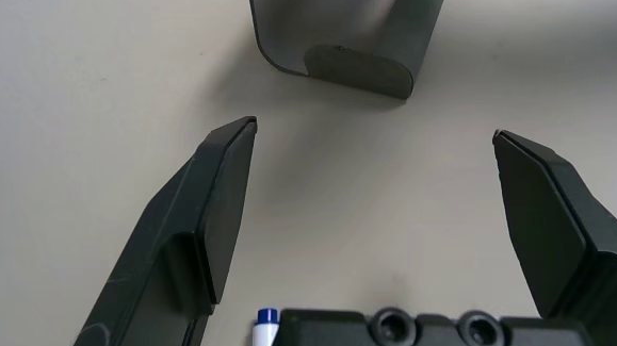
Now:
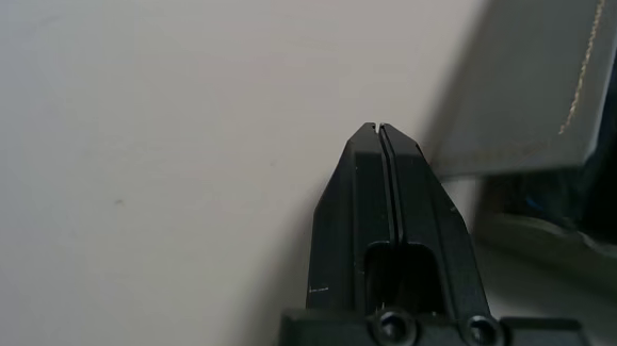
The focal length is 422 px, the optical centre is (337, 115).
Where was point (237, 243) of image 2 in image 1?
[181, 89]
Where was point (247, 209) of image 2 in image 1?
[187, 75]
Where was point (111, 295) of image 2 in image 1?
[106, 120]
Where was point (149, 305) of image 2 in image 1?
[130, 120]
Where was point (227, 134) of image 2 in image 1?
[173, 43]
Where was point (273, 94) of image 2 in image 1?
[201, 22]
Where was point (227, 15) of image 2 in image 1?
out of view
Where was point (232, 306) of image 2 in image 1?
[180, 114]
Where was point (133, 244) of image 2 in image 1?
[117, 97]
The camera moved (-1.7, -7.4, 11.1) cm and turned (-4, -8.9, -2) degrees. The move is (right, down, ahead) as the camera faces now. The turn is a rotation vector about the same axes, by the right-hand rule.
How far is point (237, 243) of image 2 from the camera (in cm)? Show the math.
In image 1: (181, 89)
Lens distortion: small
Corrected for the turn = (181, 89) rotated by (4, 8.9, 2) degrees = (253, 57)
Disparity in y = 57 - 243 = -186 px
Pixels from centre = 57 - 115 = -58 px
Depth = (focal length * move down - pixels from centre * move ahead) / disparity = (422 * (-7.4) - (-58) * 11.1) / (-186) = (-3122.8 - (-643.8)) / (-186) = -2479 / (-186) = 13.3 cm
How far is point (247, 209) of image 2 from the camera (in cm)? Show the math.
In image 1: (187, 75)
Lens distortion: small
Corrected for the turn = (187, 75) rotated by (4, 8.9, 2) degrees = (258, 43)
Disparity in y = 43 - 209 = -166 px
Pixels from centre = 43 - 115 = -72 px
Depth = (focal length * move down - pixels from centre * move ahead) / disparity = (422 * (-7.4) - (-72) * 11.1) / (-166) = (-3122.8 - (-799.2)) / (-166) = -2323.6 / (-166) = 14.0 cm
